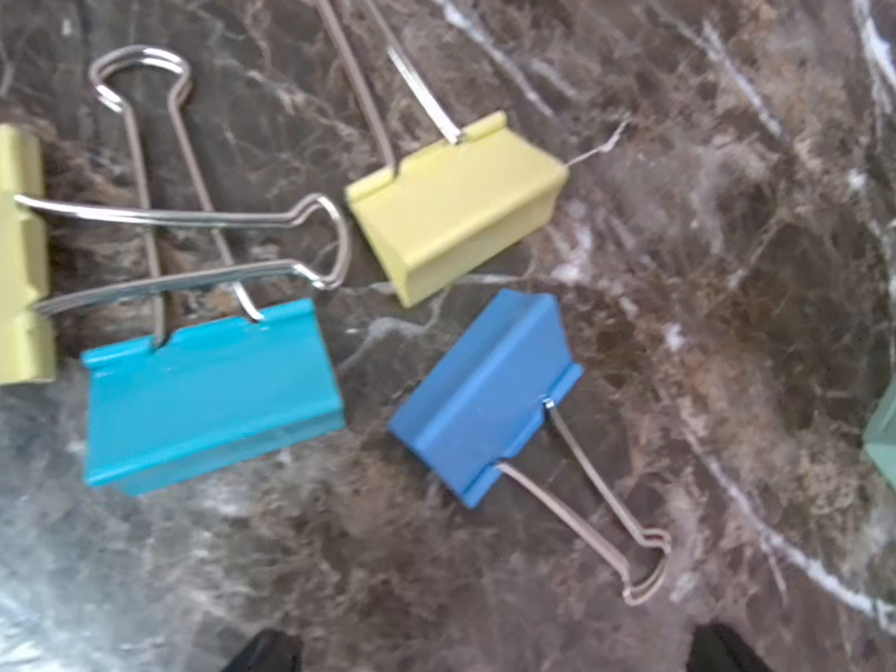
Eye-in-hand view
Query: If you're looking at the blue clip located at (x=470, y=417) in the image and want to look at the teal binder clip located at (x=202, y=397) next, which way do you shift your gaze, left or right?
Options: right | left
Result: left
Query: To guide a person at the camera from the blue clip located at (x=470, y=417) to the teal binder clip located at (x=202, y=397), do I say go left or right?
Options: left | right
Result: left
